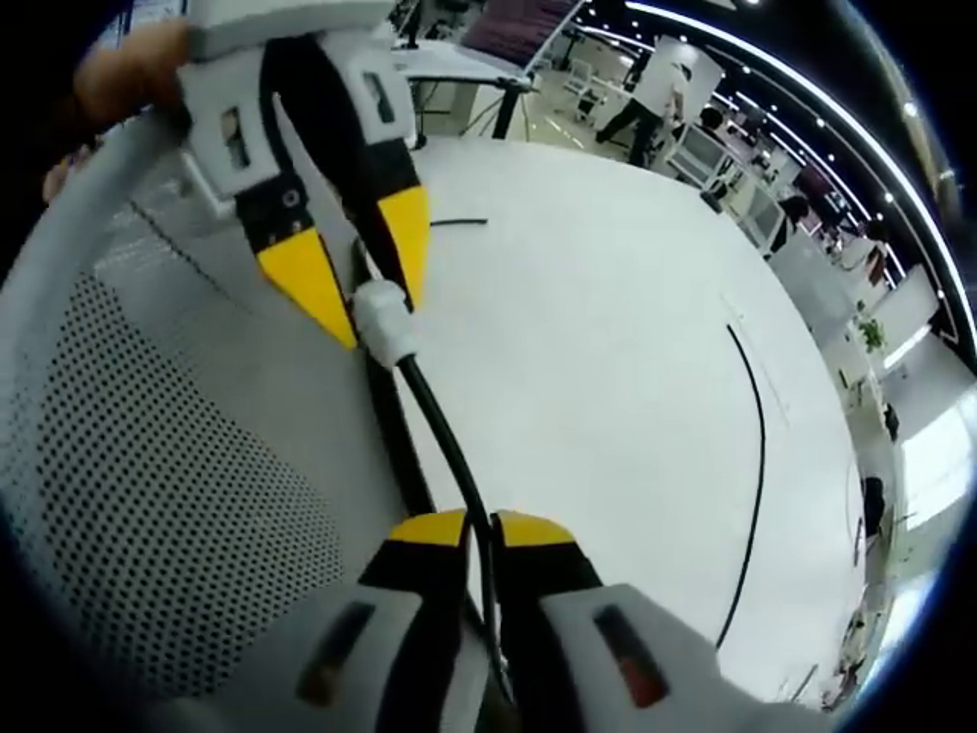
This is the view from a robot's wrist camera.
Prompt: Is the width of the gland at pixel (383, 313) above 2.9cm?
a) Yes b) No
Response: b

Prompt: How far back from the lens is the gland at pixel (383, 313)?
a) 3.7cm b) 6.0cm c) 9.9cm d) 2.2cm
Response: c

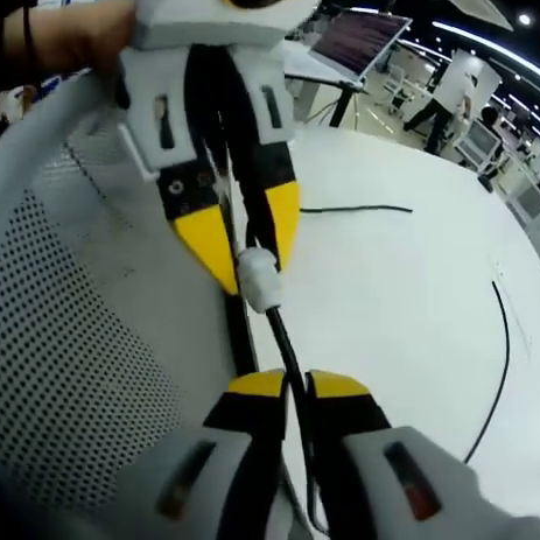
Prompt: How far back from the lens is the gland at pixel (259, 278)?
a) 5.1cm b) 10.9cm c) 48.7cm d) 23.0cm
Response: b

